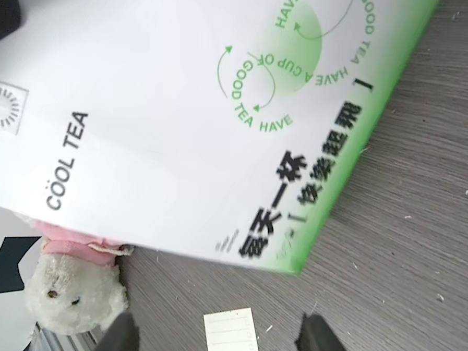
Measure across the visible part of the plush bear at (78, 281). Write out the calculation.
Physical size ≈ 11.8 cm
Edge pixels: (32, 275), (124, 288)
Size in the image = √((124 - 32)² + (288 - 275)²) = 93 px
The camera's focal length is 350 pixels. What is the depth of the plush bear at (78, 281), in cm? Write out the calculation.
Distance = focal length · physical size / size in the image = 350 · 11.8 / 93 = 44.4 cm
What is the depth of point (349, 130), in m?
0.231
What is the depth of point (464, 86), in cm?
25.3
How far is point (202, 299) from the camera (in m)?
0.400
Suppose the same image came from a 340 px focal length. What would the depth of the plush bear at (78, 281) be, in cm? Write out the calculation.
Distance = focal length · physical size / size in the image = 340 · 11.8 / 93 = 43.1 cm
